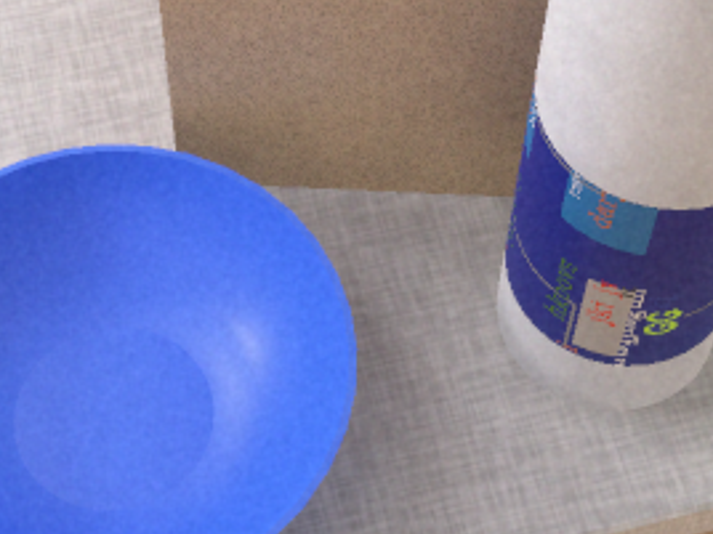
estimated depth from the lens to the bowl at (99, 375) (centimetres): 75
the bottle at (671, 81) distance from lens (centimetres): 56
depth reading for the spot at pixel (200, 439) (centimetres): 74
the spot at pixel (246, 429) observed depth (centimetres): 74
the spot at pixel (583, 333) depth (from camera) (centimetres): 70
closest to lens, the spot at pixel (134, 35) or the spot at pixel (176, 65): spot at pixel (176, 65)
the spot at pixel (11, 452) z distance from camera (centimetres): 73
